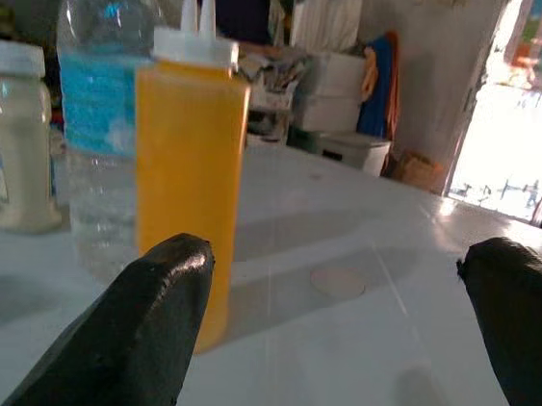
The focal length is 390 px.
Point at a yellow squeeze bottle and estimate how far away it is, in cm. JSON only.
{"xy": [191, 100], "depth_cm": 15.8}
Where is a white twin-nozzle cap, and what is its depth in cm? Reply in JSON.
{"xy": [195, 45], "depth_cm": 16.0}
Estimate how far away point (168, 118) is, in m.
0.160
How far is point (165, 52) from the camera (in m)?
0.161
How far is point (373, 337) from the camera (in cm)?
25.4
